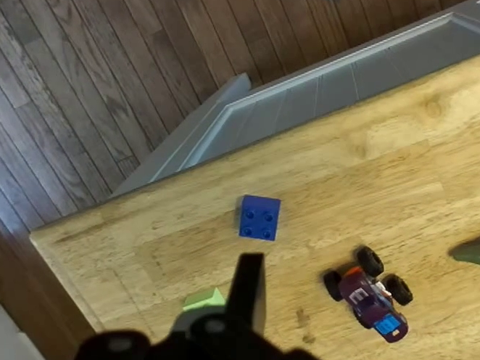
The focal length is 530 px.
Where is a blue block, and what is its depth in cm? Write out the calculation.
Pixel: (259, 206)
Endpoints: (256, 238), (262, 197)
Apparent size = sqrt((262 - 256)^2 + (238 - 197)^2) = 41 px
Physical size ≈ 3.6 cm
Distance = focal length * physical size / apparent size = 530 * 3.6 / 41 = 46.5 cm
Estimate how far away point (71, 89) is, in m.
1.361
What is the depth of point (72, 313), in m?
1.655
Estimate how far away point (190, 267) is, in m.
0.489
